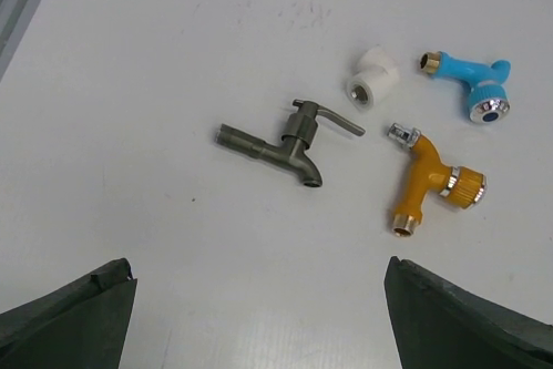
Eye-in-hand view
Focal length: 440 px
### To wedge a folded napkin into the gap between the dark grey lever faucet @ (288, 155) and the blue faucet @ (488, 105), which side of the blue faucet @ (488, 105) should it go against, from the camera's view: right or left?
left

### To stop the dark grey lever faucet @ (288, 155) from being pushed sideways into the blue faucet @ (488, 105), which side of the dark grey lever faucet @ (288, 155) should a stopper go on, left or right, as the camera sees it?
right

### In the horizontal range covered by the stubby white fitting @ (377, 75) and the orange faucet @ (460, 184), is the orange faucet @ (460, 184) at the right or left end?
right

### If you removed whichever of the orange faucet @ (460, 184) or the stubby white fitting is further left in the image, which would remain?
the orange faucet

